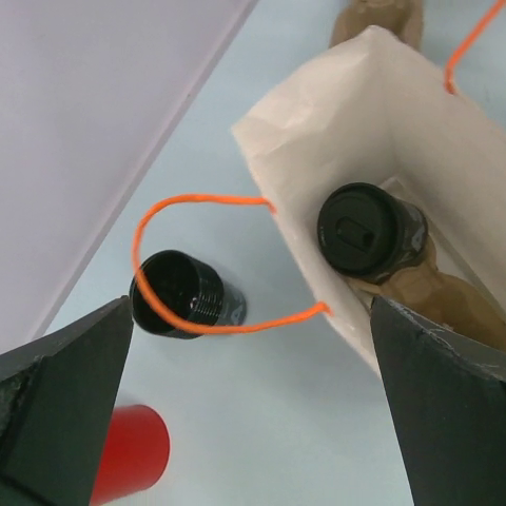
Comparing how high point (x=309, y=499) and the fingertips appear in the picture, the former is lower.
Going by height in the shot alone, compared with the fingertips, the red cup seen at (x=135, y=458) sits lower.
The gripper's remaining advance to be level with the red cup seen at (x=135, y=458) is 1.6in.
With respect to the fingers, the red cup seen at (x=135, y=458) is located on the left.
